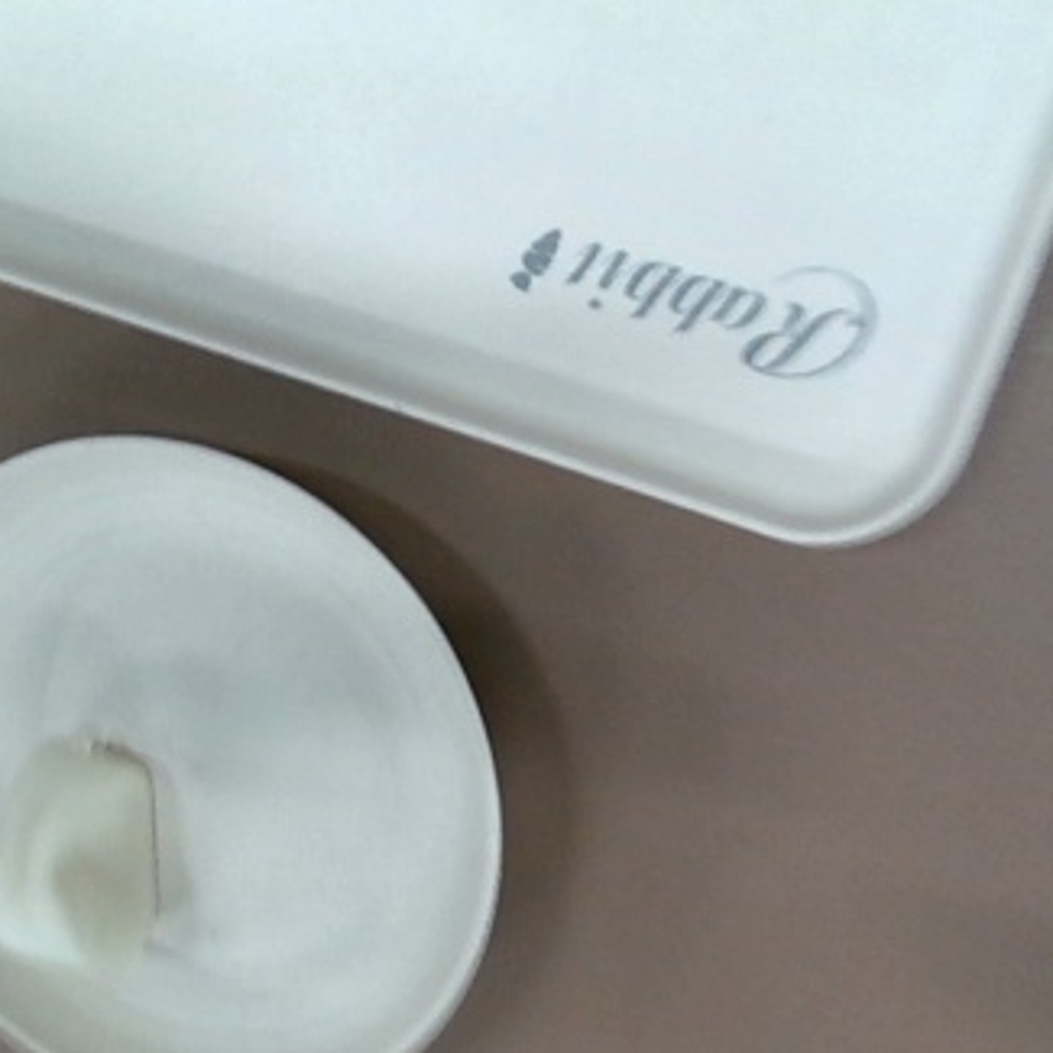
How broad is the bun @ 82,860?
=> 4.6 centimeters
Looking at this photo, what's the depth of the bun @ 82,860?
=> 35.0 centimeters
